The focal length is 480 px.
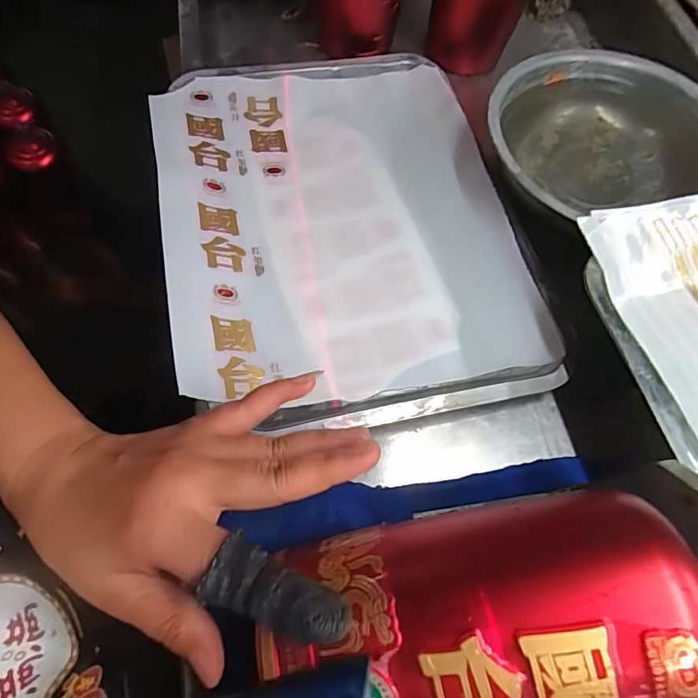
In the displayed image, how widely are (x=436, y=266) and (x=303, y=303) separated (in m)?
0.111

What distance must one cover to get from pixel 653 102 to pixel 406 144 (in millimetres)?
209

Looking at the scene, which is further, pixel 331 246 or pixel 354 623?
pixel 331 246

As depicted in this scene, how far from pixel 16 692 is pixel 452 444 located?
27.1 centimetres

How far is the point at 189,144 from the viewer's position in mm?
382

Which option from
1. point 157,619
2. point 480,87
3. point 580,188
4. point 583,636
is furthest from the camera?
point 480,87

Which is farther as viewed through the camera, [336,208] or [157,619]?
[336,208]

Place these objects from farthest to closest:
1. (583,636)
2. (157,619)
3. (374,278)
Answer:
(374,278) → (157,619) → (583,636)

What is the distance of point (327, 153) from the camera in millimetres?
424

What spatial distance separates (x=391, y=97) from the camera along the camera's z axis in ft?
1.465

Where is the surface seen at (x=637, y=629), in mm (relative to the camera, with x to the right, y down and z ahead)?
(92, 90, 160)

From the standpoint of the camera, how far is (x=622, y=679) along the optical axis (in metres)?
0.158

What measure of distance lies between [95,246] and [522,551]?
822mm

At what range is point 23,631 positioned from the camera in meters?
0.202

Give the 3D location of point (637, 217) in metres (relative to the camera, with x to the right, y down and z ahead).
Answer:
(0.186, -0.086, 0.326)

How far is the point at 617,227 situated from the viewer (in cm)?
32.6

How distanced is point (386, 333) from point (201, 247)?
0.489 feet

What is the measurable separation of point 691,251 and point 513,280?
0.108m

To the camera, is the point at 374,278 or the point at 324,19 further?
the point at 324,19

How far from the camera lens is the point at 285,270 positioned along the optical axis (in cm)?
36.3

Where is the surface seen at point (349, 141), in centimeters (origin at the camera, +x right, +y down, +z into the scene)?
(-0.1, -18.7, 43.1)

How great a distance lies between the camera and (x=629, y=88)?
0.437 metres

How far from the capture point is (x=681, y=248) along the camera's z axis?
320 millimetres
